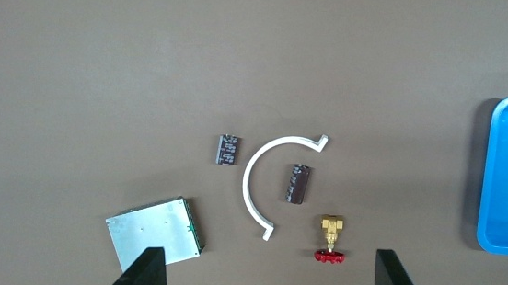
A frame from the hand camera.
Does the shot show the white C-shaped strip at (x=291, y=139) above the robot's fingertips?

yes

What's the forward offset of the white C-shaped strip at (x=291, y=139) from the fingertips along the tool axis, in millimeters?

approx. 416 millimeters

